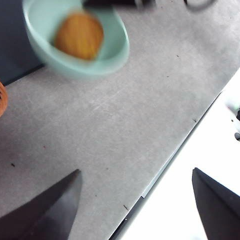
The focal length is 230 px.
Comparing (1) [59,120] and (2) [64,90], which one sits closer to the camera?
(1) [59,120]

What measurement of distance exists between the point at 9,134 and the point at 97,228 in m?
0.17

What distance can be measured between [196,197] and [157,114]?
0.31 metres

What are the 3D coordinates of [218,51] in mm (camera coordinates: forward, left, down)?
(570, -254, -176)

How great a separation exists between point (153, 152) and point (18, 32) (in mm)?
290

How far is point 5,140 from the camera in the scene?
30.6cm

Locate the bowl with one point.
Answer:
(119,45)

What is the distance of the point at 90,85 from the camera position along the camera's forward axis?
38.8 cm

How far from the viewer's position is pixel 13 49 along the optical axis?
362 mm

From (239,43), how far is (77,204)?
67.3 centimetres

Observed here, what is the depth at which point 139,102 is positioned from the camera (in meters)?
0.41

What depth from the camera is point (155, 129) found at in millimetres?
396

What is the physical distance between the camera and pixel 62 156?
1.057 feet

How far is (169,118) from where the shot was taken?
41.8cm

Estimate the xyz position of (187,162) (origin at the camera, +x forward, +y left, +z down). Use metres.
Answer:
(0.391, -0.119, 0.075)

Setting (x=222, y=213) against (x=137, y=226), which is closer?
(x=222, y=213)

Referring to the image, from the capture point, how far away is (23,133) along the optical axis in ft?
1.04

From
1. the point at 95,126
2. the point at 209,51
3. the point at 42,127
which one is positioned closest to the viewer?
the point at 42,127
